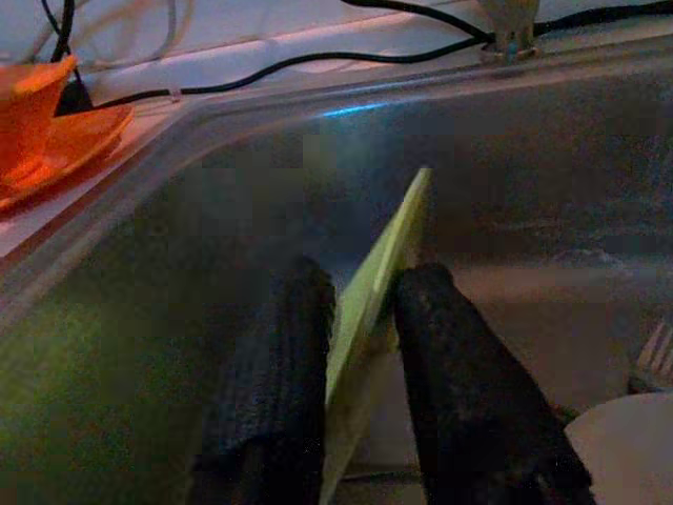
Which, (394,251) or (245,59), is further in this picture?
(245,59)

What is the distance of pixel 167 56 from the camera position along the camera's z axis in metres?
0.40

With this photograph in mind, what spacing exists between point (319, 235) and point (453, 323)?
0.27 metres

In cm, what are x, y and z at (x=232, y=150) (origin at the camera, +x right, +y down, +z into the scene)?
(-7.1, -6.9, 29.4)

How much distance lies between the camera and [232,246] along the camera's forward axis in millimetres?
293

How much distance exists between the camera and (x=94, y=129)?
0.995ft

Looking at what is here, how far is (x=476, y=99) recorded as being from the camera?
0.28 metres

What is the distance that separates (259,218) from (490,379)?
26.2 cm

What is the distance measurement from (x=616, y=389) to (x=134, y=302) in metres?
0.31

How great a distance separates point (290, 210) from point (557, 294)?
0.743 ft

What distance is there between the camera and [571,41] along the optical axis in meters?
0.31

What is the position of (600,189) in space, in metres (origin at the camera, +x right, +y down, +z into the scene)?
(0.194, -0.044, 0.304)

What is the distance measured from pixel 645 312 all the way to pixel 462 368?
33.4 centimetres

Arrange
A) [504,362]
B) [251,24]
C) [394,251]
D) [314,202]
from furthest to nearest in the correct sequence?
[251,24]
[314,202]
[394,251]
[504,362]

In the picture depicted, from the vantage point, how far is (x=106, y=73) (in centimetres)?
41.1

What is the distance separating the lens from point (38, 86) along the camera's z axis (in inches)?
9.77

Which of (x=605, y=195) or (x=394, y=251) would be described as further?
(x=605, y=195)

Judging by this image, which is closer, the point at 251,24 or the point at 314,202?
the point at 314,202

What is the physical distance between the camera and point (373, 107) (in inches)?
11.77

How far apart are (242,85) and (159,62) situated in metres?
0.09

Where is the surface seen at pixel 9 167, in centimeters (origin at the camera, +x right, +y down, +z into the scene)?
(-20.3, -5.2, 26.2)

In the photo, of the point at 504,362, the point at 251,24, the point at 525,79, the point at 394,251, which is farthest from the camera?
the point at 251,24

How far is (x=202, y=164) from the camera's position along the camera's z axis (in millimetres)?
280
